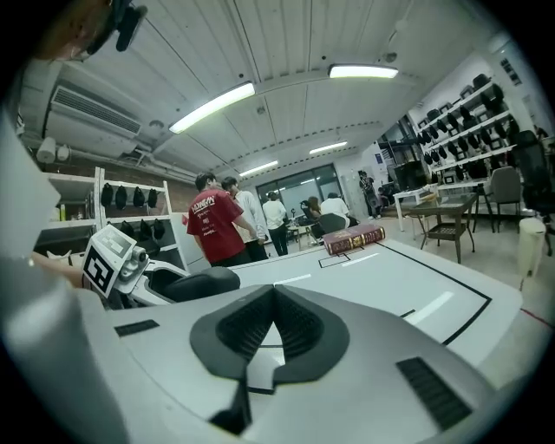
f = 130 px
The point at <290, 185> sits 4.4 m from the camera.
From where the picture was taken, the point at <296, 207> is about 4.4 m away.
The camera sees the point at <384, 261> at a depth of 0.3 m.
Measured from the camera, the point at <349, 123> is 3.0 m away.
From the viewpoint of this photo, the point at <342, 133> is 3.2 m away.
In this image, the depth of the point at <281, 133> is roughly 2.9 m.
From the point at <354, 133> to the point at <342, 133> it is 0.5 m.
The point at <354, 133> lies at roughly 3.3 m from the camera.
